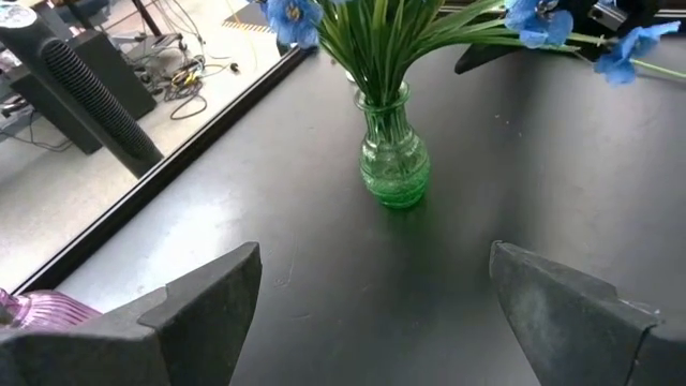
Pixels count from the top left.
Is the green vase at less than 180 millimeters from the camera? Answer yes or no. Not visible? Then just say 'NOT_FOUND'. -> no
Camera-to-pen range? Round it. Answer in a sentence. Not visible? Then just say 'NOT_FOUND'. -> NOT_FOUND
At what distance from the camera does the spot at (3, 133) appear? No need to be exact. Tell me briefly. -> Depth: 2372 millimeters.
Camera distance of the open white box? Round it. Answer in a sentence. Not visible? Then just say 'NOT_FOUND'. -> NOT_FOUND
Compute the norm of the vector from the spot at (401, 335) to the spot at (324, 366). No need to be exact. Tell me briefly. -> About 70 millimeters apart.
